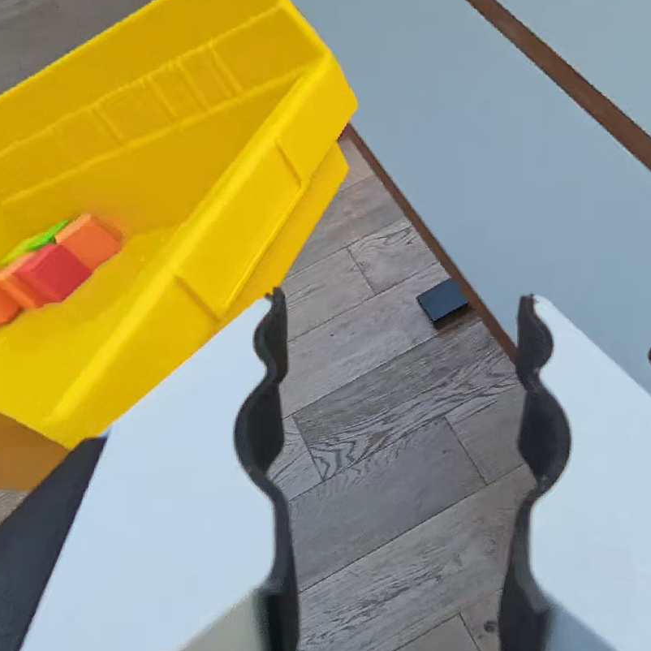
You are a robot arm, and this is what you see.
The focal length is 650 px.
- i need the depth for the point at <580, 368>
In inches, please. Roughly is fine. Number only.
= 4
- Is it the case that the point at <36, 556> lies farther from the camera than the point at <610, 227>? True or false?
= False.
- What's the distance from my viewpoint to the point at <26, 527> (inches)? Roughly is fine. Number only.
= 3
